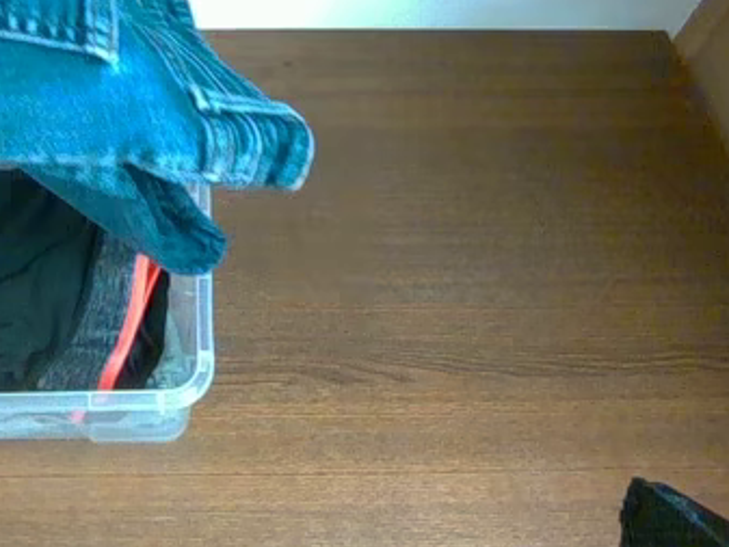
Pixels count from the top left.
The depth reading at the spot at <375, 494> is 21.2 inches.
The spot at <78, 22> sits 9.5 inches from the camera.
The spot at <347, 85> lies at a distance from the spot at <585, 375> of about 14.6 inches.
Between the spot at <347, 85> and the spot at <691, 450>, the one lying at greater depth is the spot at <347, 85>.
